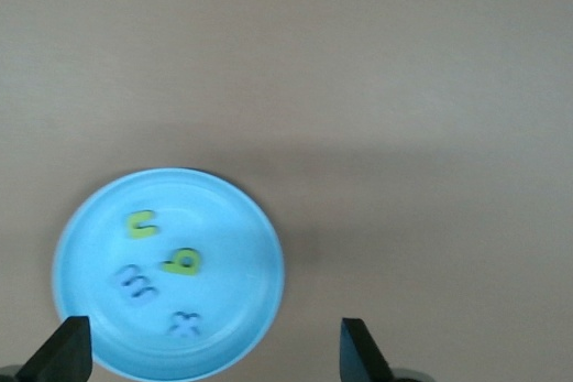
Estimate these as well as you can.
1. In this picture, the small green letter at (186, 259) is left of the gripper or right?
My answer: left.
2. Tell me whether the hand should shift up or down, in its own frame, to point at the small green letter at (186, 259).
It's down.
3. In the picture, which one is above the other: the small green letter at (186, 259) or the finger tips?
The small green letter at (186, 259) appears above the finger tips in the picture.
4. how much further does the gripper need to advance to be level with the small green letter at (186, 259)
Roughly 9.1 inches ahead of the tips.
